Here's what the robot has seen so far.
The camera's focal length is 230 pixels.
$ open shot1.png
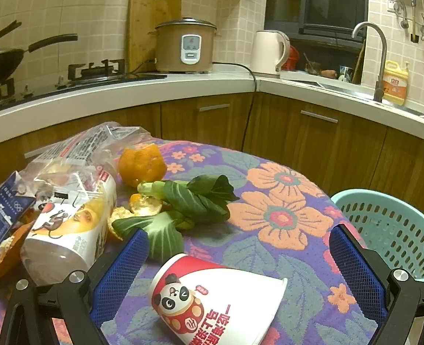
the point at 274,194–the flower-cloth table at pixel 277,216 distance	4.6 centimetres
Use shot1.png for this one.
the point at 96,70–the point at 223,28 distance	92.6 centimetres
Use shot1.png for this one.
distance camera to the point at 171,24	76.4 centimetres
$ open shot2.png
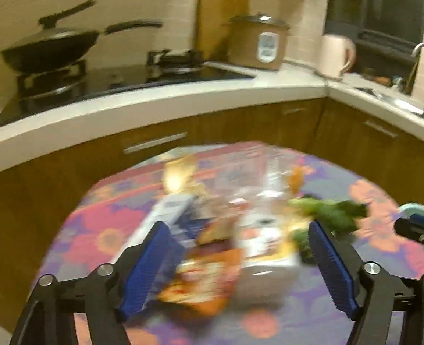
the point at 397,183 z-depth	67.8 centimetres
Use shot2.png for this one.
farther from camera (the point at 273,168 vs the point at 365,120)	The point at 365,120
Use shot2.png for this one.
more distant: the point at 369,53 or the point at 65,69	The point at 369,53
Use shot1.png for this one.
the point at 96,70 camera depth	64.0 centimetres
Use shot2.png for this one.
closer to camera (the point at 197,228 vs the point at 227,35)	The point at 197,228
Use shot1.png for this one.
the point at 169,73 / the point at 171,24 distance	20.6 centimetres
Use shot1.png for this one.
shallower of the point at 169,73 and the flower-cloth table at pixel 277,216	The flower-cloth table at pixel 277,216
